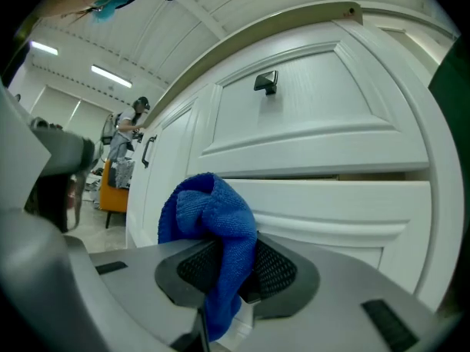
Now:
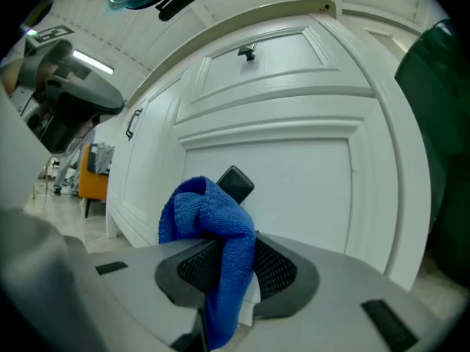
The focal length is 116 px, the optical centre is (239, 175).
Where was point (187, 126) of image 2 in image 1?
hidden
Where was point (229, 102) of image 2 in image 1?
[248, 167]
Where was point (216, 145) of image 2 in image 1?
hidden
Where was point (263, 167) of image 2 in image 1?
hidden
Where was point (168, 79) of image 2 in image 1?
[180, 105]
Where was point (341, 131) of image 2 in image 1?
[380, 238]
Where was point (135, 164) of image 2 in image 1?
[152, 197]
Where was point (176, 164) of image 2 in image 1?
hidden
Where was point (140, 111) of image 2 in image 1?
[154, 138]
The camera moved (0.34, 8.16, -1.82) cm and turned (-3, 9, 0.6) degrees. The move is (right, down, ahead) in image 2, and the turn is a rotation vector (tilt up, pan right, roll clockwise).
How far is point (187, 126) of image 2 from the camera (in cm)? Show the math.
Match in image 1: hidden, so can't triangulate
Depth by eye: about 16.2 cm
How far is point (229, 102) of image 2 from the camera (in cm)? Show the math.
Match in image 1: (248, 167)
Lens distortion: too large to triangulate
Depth by eye: about 13.8 cm
